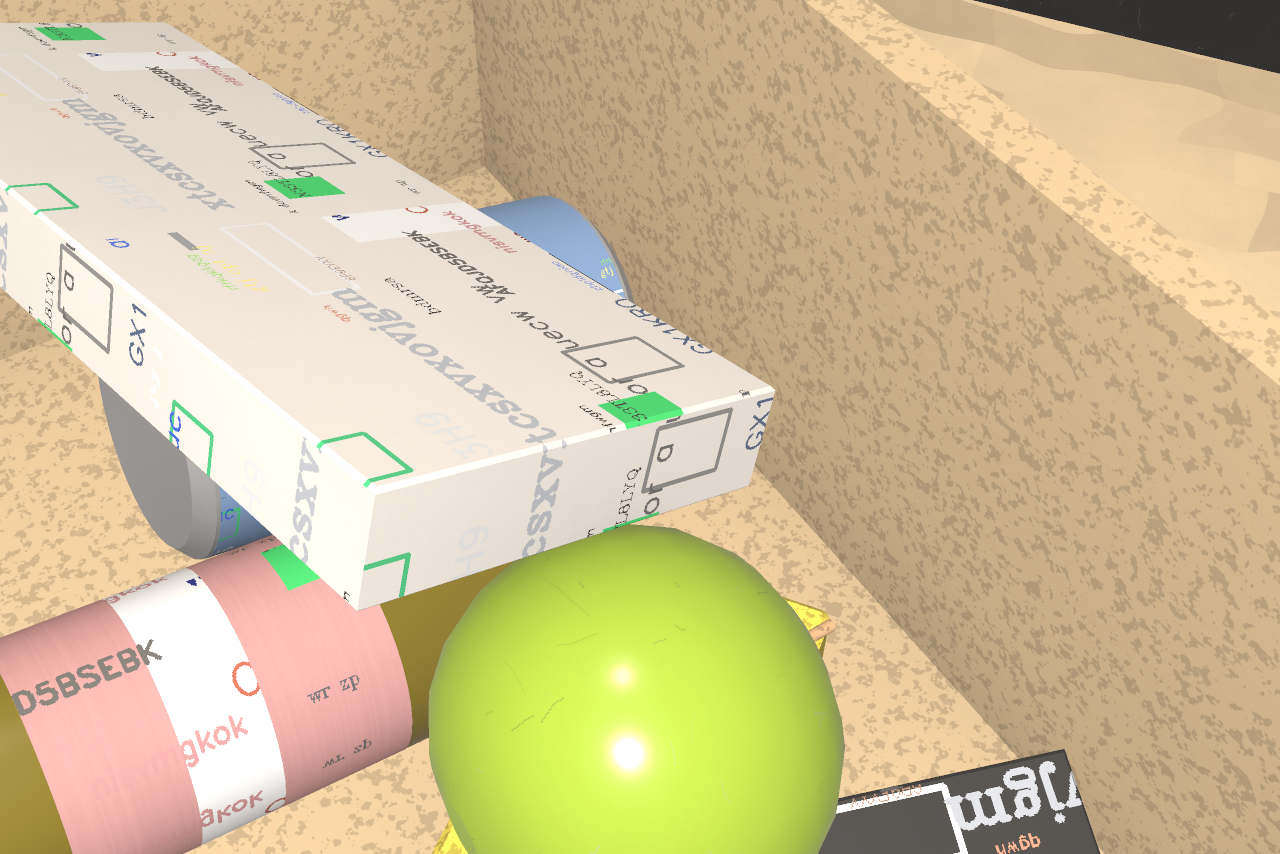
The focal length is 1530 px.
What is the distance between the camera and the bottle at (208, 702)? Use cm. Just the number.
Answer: 31.5
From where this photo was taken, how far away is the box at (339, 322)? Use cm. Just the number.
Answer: 27.5
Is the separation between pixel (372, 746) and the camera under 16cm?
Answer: No
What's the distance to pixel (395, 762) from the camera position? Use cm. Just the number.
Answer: 40.8
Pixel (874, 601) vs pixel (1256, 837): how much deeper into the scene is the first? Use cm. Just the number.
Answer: 10.7
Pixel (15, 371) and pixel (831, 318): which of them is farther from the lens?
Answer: pixel (15, 371)
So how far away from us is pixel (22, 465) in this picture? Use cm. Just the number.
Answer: 47.2
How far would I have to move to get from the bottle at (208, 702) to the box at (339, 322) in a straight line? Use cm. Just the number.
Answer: 9.2
